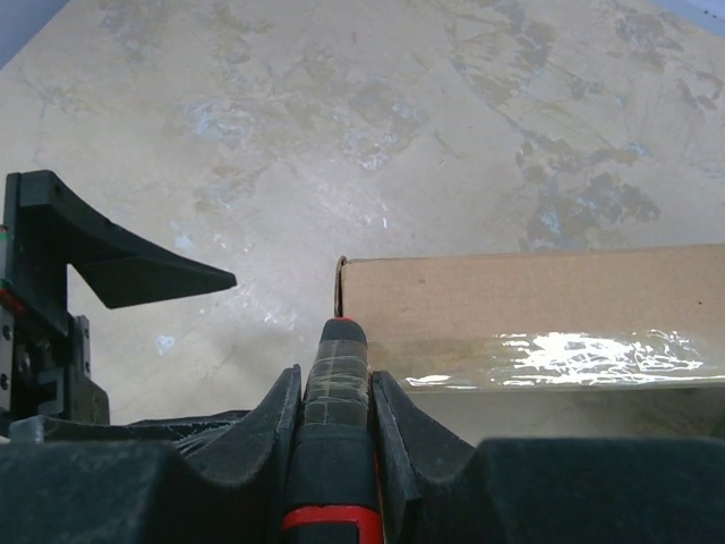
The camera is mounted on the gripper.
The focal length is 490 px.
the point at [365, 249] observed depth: 0.422 m
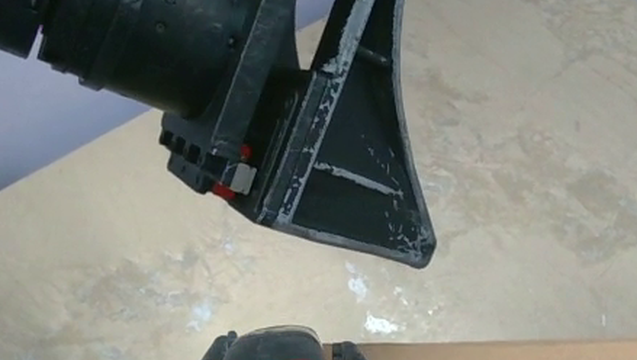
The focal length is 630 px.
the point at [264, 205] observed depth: 0.193 m
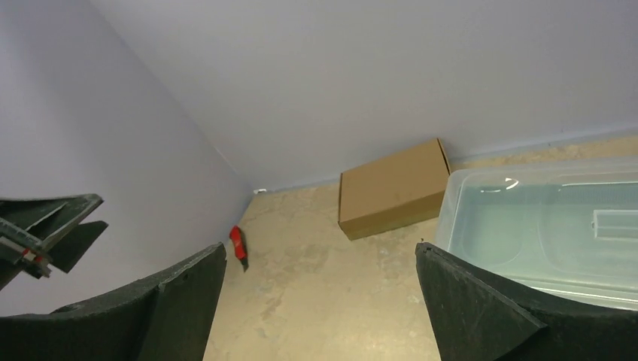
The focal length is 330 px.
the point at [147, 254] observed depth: 0.834 m
